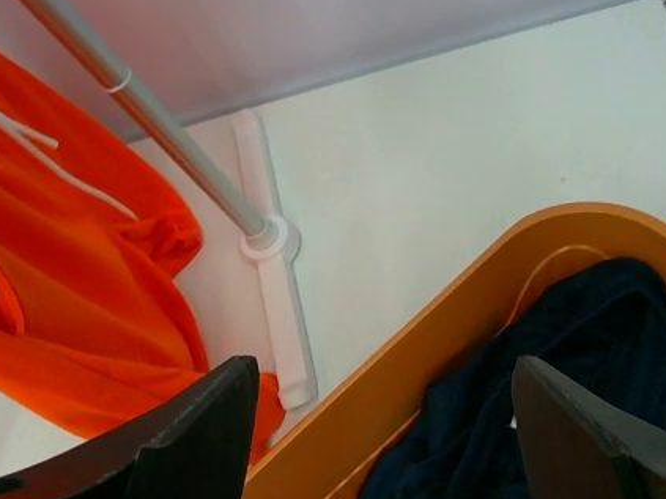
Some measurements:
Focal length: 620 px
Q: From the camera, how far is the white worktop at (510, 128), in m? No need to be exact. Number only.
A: 0.64
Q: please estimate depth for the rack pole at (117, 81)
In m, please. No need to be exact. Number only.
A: 0.45
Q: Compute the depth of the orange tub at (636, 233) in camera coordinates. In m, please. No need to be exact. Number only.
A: 0.38
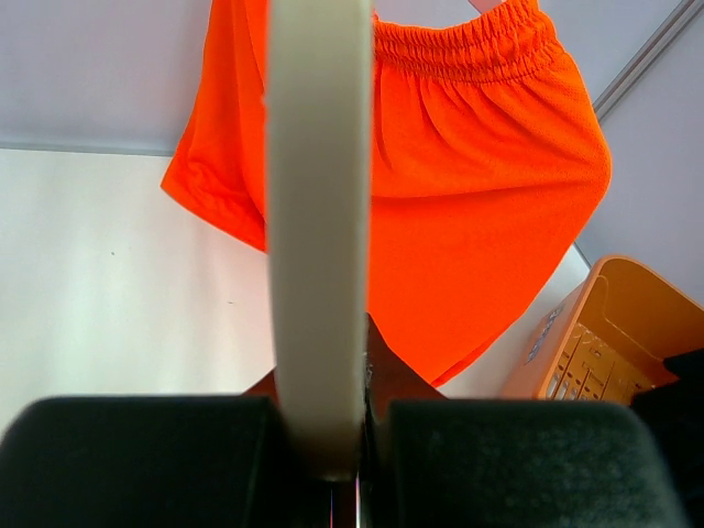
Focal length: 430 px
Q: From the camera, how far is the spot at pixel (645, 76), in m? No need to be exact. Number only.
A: 0.81
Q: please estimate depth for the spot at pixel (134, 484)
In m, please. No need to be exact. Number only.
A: 0.03
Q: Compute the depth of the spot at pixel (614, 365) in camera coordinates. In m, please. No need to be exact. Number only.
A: 0.68
